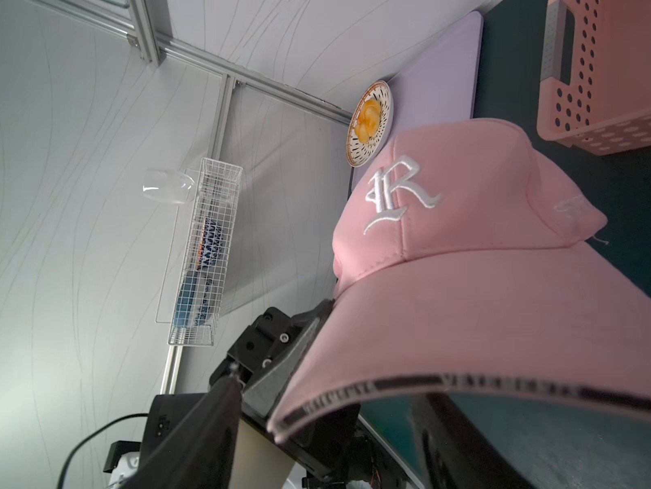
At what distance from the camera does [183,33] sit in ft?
1.98

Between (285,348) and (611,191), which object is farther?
(611,191)

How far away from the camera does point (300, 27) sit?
558 mm

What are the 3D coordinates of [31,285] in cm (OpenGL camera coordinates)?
(-61.3, -7.8, -55.4)

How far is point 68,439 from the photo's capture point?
0.58m

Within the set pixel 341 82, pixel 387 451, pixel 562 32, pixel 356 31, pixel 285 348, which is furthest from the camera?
pixel 341 82

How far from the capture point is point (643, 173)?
270 mm

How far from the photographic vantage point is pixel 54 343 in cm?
57.2

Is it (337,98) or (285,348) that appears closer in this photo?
(285,348)

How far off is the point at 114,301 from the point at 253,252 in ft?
1.08

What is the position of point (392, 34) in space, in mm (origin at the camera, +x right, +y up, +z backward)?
(135, 396, -549)

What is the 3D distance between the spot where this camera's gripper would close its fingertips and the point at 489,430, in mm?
369

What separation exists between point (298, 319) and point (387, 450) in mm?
425

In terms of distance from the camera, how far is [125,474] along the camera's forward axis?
1.060 feet

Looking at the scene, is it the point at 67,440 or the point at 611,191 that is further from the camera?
the point at 67,440

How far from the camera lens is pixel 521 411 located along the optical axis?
32.5 centimetres

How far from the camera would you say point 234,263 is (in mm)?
720

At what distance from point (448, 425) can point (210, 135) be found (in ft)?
2.47

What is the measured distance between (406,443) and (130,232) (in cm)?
69.1

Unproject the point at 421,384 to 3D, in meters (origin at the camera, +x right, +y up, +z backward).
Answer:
(0.024, -0.032, -0.070)

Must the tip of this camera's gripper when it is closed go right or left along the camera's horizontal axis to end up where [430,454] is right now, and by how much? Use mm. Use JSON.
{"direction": "right", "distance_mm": 33}

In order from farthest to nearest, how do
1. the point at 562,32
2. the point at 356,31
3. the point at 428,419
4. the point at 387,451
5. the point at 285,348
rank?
the point at 356,31 → the point at 387,451 → the point at 562,32 → the point at 285,348 → the point at 428,419

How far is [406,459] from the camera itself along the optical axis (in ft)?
1.50

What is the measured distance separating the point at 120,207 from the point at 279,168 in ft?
1.29

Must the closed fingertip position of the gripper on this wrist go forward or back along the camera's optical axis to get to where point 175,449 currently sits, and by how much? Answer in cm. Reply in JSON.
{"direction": "back", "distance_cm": 3.3}

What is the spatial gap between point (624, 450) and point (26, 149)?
0.99 meters

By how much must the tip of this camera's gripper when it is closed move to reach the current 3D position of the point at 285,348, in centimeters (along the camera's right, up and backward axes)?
(-2.7, -2.2, -10.3)
